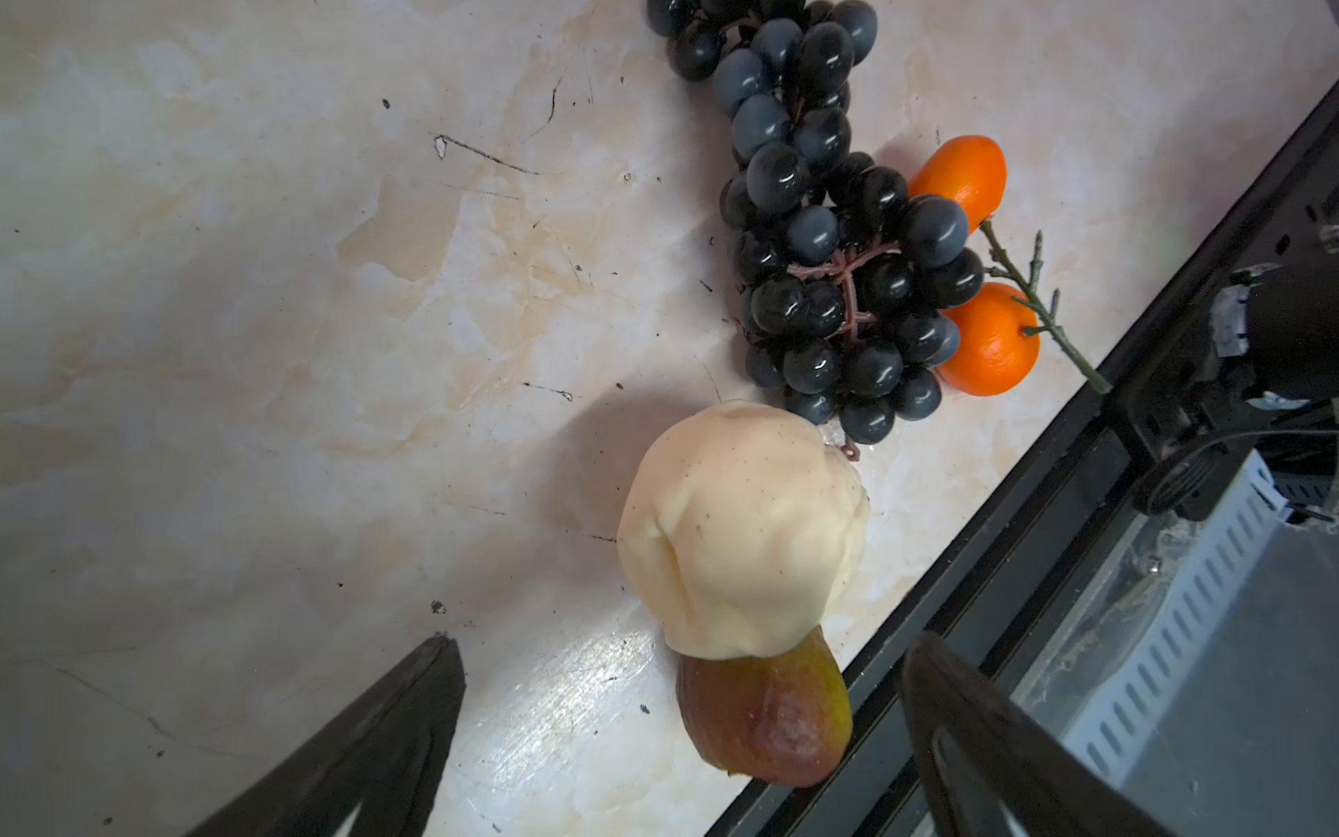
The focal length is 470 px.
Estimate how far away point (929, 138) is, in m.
0.218
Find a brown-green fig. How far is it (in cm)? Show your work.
Location: (764, 710)
Opposite edges: (689, 734), (849, 699)
Size in the image = √((849 - 689)² + (734 - 699)²) = 164 px
Physical size ≈ 4.8 cm
Distance = focal length · physical size / size in the image = 470 · 4.8 / 164 = 13.8 cm
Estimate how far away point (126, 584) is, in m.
0.131
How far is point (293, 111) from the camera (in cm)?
15.1
